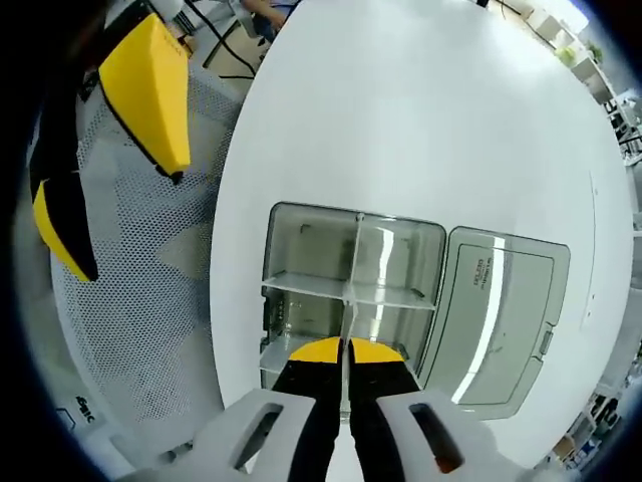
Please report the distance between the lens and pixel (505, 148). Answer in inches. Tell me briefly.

6.5 inches or so.

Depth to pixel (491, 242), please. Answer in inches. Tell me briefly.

Somewhere near 4.9 inches.

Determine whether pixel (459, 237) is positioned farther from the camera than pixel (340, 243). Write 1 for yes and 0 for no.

0

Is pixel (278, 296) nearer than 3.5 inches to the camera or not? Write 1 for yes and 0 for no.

0

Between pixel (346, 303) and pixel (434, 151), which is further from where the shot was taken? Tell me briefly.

Pixel (434, 151) lies farther out.

